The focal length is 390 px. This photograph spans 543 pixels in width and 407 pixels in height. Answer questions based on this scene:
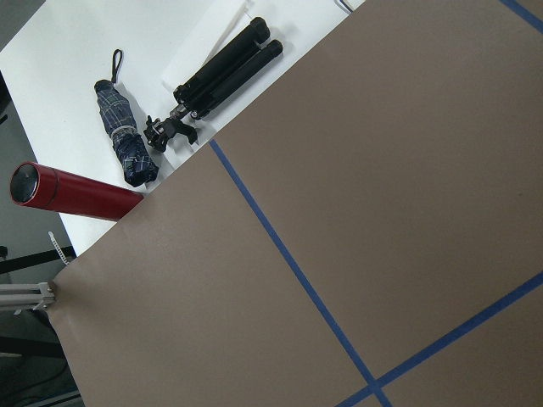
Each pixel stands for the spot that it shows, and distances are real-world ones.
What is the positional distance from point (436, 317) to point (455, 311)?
2.1 cm

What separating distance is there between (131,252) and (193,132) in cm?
24.2

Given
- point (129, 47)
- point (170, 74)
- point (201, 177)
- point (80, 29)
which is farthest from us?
point (80, 29)

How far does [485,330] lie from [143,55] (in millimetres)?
776

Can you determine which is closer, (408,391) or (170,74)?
(408,391)

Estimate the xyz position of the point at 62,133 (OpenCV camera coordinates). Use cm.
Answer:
(-46.7, -16.1, 87.9)

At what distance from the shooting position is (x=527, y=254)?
1.383ft

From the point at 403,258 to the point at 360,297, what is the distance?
7.0 centimetres

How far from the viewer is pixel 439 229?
1.506 feet

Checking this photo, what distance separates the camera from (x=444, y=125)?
1.561ft

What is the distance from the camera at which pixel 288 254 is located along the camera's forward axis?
1.721 feet

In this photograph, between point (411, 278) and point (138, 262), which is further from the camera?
point (138, 262)

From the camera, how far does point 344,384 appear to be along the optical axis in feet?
1.55

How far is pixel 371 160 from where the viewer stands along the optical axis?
0.50m

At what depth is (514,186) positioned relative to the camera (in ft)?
1.43

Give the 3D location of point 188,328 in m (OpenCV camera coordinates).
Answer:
(-0.119, 0.176, 0.564)

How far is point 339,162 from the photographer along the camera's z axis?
0.52 meters

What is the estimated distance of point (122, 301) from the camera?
61.6 centimetres

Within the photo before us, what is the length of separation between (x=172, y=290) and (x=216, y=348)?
108 mm

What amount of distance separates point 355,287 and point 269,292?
0.11 metres

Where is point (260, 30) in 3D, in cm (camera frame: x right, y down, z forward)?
(-1.9, -29.5, 66.4)

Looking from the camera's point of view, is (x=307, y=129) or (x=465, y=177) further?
(x=307, y=129)

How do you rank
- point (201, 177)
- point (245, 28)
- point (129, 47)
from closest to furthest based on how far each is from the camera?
point (201, 177) < point (245, 28) < point (129, 47)
